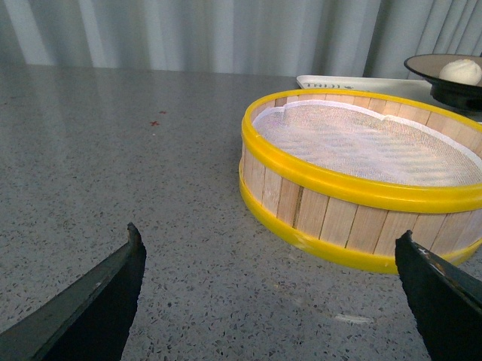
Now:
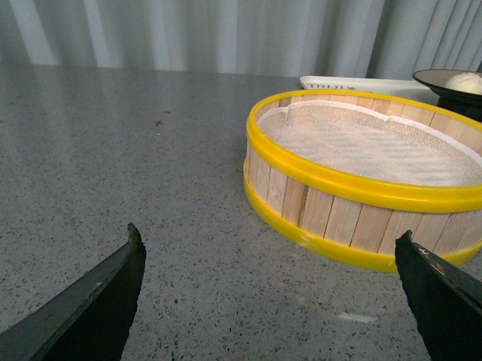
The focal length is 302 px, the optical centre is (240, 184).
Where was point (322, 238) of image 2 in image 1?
[318, 239]
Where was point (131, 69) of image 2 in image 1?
[127, 69]
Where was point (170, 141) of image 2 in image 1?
[166, 142]
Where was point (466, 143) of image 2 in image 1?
[463, 142]
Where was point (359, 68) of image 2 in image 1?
[356, 66]
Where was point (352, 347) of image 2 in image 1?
[347, 350]
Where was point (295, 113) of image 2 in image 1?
[291, 113]
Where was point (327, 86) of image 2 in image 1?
[324, 85]
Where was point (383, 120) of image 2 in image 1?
[380, 120]
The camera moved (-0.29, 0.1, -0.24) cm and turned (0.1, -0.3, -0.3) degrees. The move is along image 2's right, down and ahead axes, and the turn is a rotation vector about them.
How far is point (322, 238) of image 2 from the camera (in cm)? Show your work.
Same point in image 1: (318, 239)
Lens distortion: small
Corrected for the turn = (318, 239) rotated by (-0.1, 0.3, 0.3) degrees = (319, 240)
Shift in x = 319 - 322 = -3 px, too small to triangulate
Depth ≈ 20.9 cm
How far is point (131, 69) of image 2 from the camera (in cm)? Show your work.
Same point in image 1: (127, 69)
Lens distortion: small
Corrected for the turn = (127, 69) rotated by (-0.1, 0.3, 0.3) degrees = (129, 69)
Shift in x = 129 - 131 = -2 px, too small to triangulate
Depth ≈ 70.9 cm
